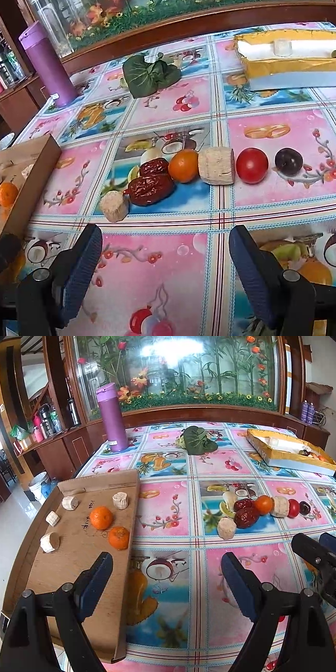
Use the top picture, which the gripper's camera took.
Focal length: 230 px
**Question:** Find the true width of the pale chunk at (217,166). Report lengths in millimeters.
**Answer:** 32 mm.

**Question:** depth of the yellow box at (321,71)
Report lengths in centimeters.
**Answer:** 24.9 cm.

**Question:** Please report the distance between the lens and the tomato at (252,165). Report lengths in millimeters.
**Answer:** 190 mm.

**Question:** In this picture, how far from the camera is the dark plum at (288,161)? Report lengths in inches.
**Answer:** 7.3 in.

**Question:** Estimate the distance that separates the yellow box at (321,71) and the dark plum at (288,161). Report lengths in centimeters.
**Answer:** 17.5 cm.

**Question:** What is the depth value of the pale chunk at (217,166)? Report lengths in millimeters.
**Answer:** 198 mm.

